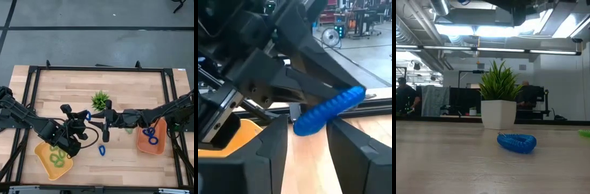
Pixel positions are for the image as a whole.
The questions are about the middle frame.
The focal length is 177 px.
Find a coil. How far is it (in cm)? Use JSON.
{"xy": [329, 110], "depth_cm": 10.0}
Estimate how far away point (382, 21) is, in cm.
467.2
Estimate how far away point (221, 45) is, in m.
0.133
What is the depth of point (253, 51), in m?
0.118
